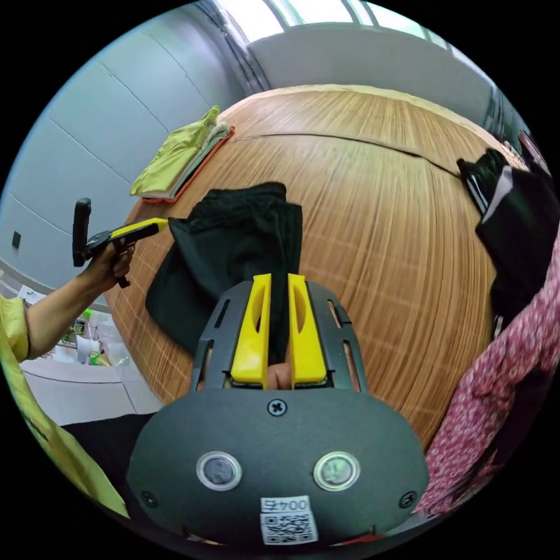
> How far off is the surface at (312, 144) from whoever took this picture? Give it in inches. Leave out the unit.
11.3
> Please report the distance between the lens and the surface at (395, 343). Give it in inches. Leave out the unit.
6.2
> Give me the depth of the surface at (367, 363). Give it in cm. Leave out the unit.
16.2
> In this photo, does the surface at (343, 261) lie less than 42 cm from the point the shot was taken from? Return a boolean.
True
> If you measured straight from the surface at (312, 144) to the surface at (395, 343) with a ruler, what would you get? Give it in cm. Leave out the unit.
41.0
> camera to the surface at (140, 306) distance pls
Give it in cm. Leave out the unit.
30.7
